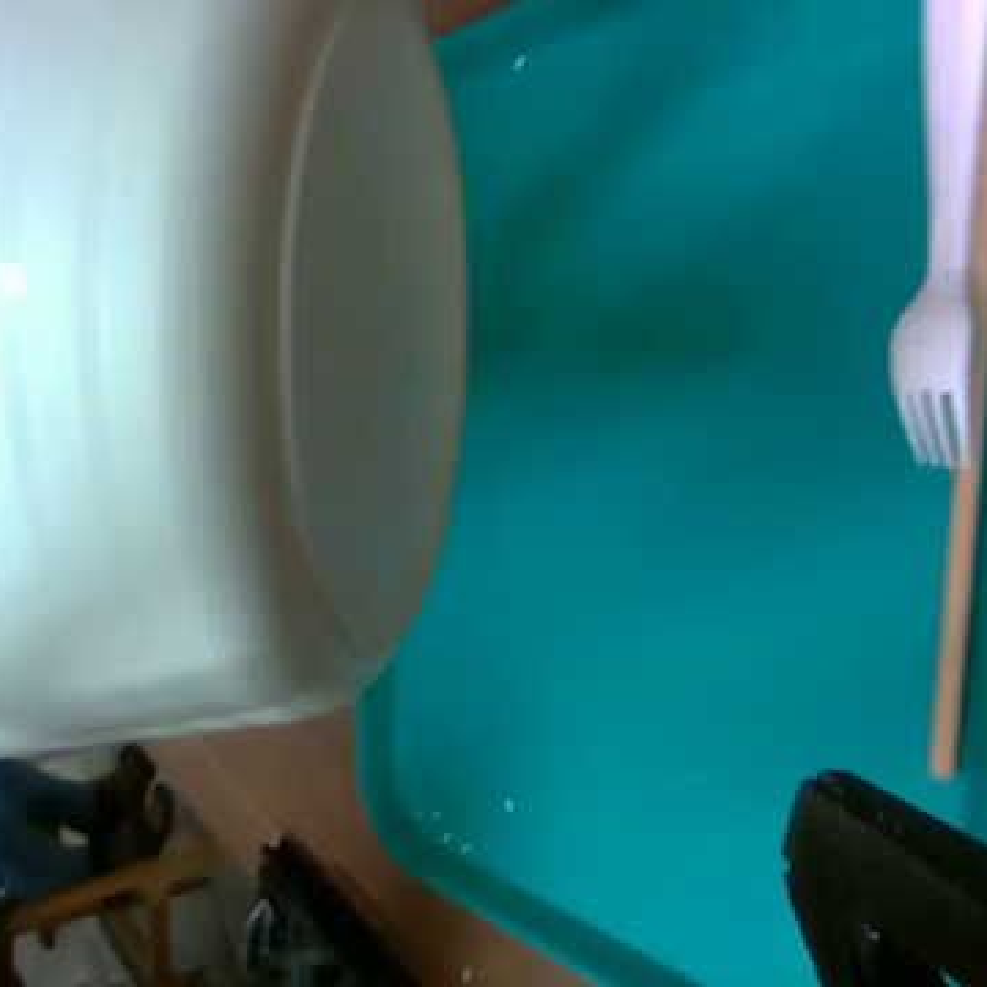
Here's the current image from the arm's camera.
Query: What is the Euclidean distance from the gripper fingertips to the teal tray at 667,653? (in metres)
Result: Estimated at 0.284 m.
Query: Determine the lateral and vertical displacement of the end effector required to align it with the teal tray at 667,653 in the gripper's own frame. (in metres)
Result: Shift 0.116 m right and 0.134 m down.
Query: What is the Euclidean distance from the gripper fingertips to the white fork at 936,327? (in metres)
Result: Estimated at 0.248 m.
